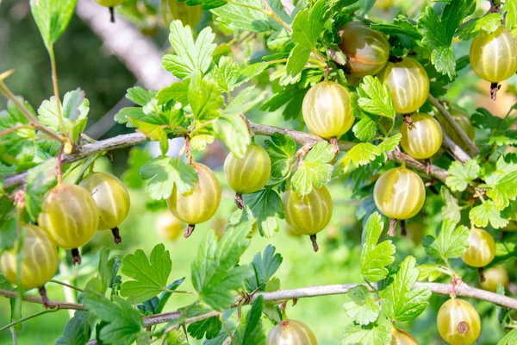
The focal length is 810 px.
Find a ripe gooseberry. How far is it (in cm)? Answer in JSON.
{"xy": [69, 216], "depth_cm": 25.6}
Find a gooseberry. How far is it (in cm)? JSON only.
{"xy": [196, 199], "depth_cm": 28.3}
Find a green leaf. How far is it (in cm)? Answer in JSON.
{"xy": [221, 266], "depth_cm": 26.9}
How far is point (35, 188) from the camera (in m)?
0.247
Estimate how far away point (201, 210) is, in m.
0.285
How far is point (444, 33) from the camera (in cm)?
30.9
